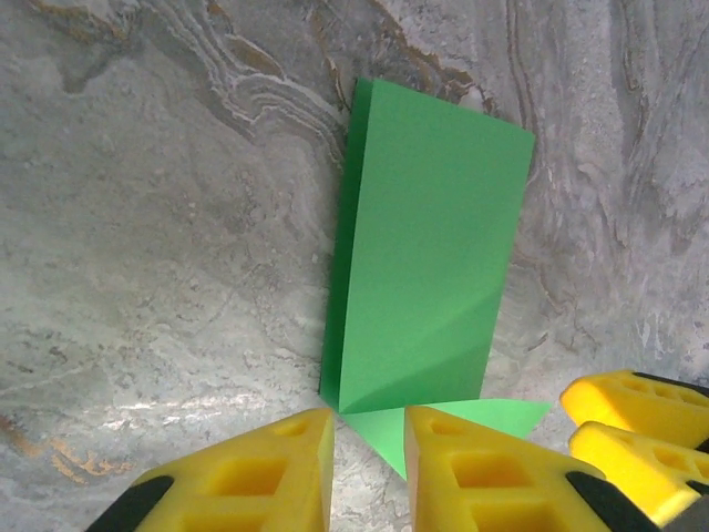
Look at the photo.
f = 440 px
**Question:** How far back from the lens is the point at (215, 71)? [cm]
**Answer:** 10.3 cm from the camera.

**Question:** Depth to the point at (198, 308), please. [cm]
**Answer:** The point at (198, 308) sits about 11.3 cm away.

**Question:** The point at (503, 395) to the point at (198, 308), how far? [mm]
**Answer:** Roughly 186 mm in a straight line.

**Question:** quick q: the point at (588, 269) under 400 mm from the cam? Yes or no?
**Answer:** Yes.

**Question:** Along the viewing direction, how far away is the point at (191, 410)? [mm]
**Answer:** Looks like 117 mm.

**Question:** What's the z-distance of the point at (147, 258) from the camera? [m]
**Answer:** It's 0.102 m away.

